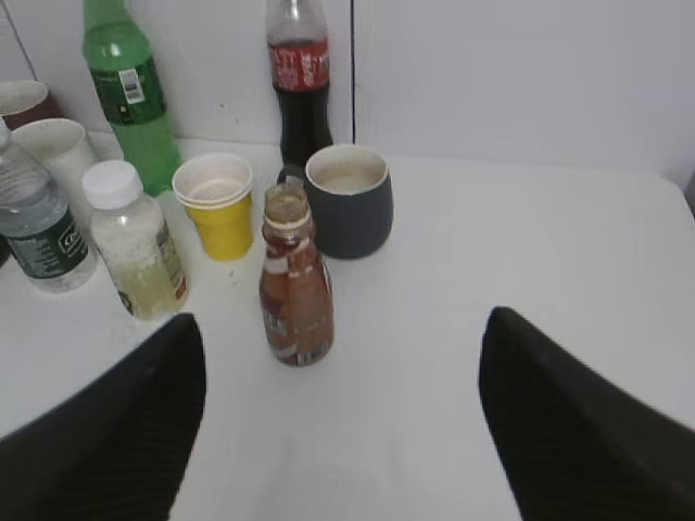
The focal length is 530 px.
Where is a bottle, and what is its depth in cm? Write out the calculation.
Location: (116, 51)
Opposite edges: (102, 104), (158, 84)
Apparent span = √((158 − 102)² + (104 − 84)²) = 59 px
Physical span ≈ 5.5 cm
Distance from the camera = focal length × physical span / apparent span = 530 × 5.5 / 59 = 49.4 cm
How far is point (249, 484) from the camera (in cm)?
36.9
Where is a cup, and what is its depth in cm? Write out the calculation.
Location: (213, 183)
Opposite edges: (212, 154), (212, 258)
Apparent span = 258 − 154 = 104 px
Physical span ≈ 10.0 cm
Distance from the camera = focal length × physical span / apparent span = 530 × 10.0 / 104 = 51.0 cm
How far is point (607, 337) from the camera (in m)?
0.449
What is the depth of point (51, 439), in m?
0.073
